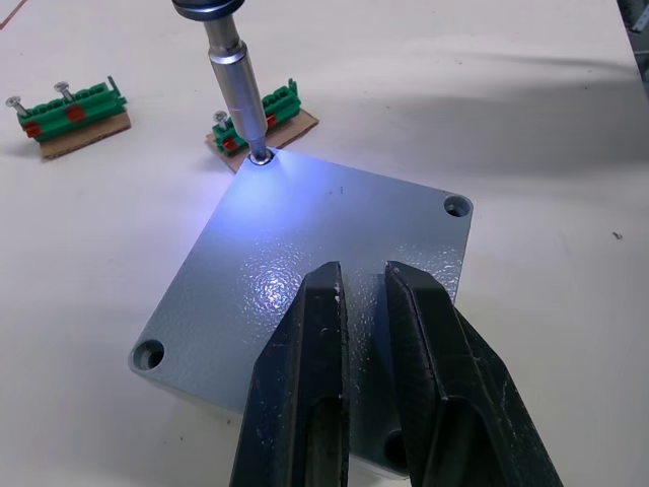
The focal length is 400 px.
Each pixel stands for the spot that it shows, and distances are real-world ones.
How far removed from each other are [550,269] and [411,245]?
8.9 cm

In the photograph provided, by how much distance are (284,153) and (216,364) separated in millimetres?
70

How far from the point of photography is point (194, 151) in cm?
19.9

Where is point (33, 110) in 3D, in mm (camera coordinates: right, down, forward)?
(-140, -64, 189)

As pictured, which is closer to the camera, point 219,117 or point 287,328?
point 287,328

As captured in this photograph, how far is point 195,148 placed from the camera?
200mm

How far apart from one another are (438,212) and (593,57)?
0.202m

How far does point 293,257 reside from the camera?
0.110 meters

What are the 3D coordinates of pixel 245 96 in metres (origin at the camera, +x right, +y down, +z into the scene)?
(-0.022, -0.040, 0.110)

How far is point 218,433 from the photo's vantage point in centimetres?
13.4

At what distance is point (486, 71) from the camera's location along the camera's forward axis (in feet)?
0.748

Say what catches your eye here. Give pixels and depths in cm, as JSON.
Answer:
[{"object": "lid", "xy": [305, 263], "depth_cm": 10.9}]

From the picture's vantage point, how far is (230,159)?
194 mm

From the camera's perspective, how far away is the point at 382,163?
0.638 ft

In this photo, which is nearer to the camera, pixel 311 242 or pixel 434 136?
pixel 311 242

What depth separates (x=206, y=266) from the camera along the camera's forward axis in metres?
0.109

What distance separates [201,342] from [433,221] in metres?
0.071

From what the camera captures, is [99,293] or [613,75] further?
[613,75]
